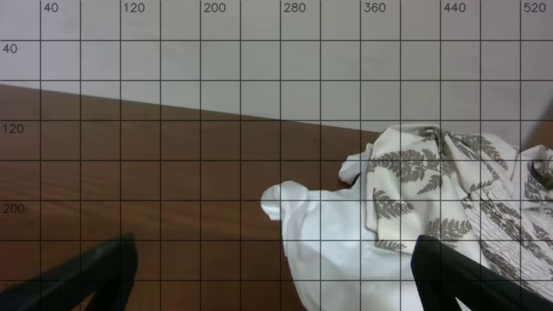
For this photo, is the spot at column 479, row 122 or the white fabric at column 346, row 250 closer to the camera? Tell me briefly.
That would be the white fabric at column 346, row 250.
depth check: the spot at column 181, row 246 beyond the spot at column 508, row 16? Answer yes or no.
No.
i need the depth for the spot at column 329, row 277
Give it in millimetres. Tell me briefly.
The camera is 265 mm from the spot at column 329, row 277.
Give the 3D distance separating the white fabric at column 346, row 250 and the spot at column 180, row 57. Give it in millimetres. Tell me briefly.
Roughly 481 mm.
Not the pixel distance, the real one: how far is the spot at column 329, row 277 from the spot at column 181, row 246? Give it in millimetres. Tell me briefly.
Around 156 mm.
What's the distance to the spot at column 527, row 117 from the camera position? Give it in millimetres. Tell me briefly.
I'd say 589 mm.
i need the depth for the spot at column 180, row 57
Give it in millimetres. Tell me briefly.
The depth is 564 mm.
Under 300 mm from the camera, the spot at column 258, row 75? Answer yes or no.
No.
